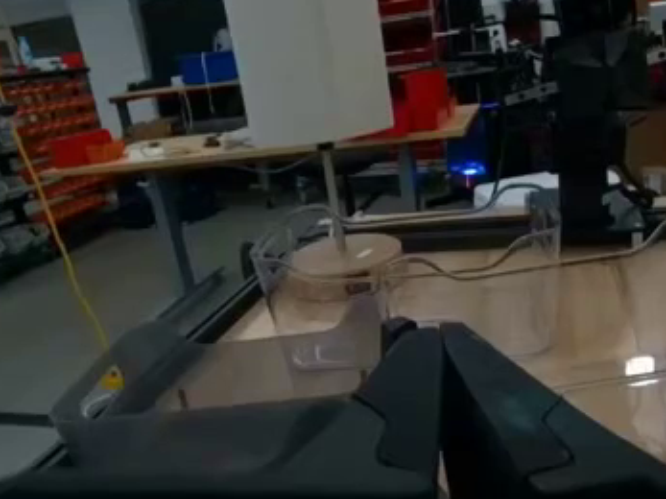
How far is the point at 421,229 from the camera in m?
0.821

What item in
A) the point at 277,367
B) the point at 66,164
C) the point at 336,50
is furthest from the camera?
the point at 66,164

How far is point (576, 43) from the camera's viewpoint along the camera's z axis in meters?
0.531

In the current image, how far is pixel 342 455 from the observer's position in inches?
2.44

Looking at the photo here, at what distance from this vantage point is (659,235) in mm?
665

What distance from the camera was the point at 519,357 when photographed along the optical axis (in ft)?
1.637

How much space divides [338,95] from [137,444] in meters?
0.393

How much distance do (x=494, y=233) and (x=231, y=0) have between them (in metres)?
0.399

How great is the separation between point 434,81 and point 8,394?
90.43 inches

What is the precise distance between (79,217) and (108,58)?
1472 millimetres

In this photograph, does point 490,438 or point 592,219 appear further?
point 592,219

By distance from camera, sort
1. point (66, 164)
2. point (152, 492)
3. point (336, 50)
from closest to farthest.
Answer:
point (152, 492), point (336, 50), point (66, 164)

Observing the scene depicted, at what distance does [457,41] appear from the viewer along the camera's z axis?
11.532 ft

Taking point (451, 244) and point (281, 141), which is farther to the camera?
point (451, 244)

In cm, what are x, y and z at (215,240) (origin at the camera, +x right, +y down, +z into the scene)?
(-72.4, -5.5, 400.5)

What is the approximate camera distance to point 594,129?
64.4 cm

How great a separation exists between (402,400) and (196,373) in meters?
0.484

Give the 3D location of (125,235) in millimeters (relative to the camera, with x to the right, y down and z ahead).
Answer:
(-1554, -110, 4871)

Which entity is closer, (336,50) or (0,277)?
(336,50)

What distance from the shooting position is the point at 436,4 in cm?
370.2

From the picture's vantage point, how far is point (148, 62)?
17.258 feet

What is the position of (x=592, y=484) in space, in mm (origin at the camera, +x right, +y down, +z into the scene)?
(23, 21, 54)

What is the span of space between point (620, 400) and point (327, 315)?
1.028ft
